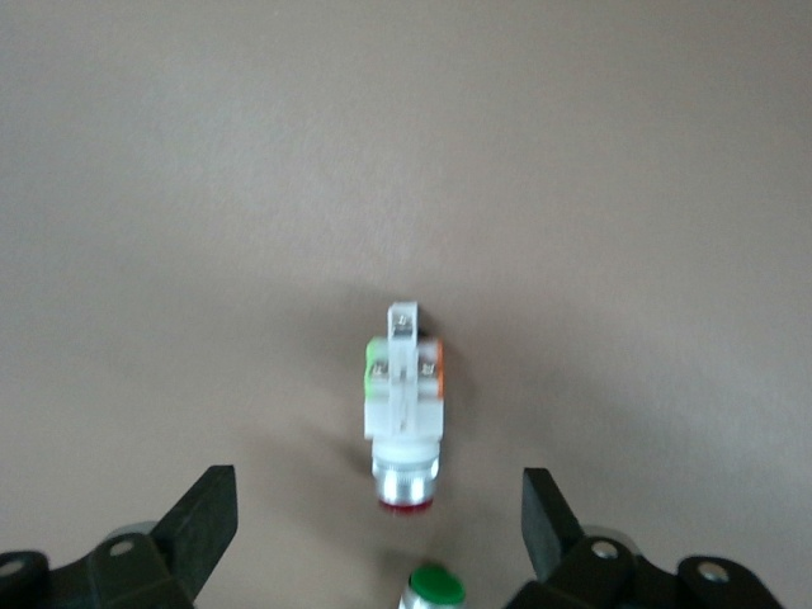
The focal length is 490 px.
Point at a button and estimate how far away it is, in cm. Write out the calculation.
Location: (402, 401)
Edges: (404, 302), (404, 508)
Size in pixels = 508 − 302 = 206 px
Physical size ≈ 8.4 cm
Depth = focal length × physical size ÷ size in pixels = 490 × 8.4 ÷ 206 = 20.0 cm
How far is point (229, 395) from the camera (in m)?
0.227
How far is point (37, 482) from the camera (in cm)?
23.2
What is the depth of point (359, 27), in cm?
21.4
